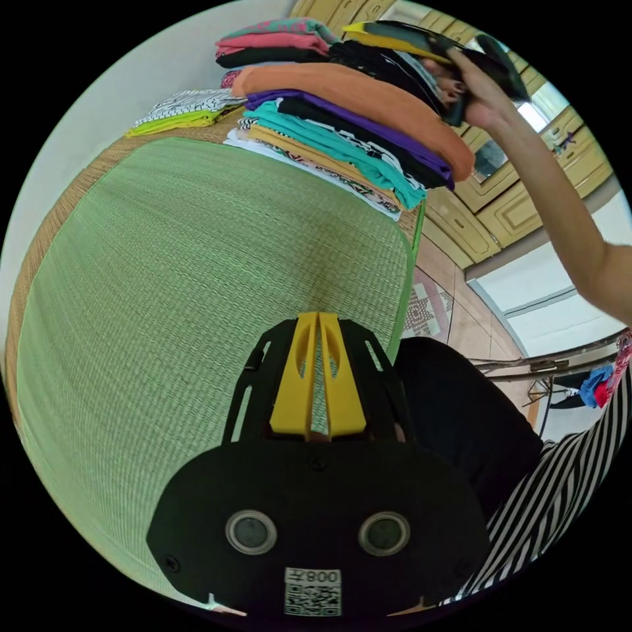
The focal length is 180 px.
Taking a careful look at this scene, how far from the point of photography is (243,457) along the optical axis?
4.6cm

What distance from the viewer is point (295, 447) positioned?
2.00 inches

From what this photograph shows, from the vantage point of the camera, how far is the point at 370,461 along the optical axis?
46mm
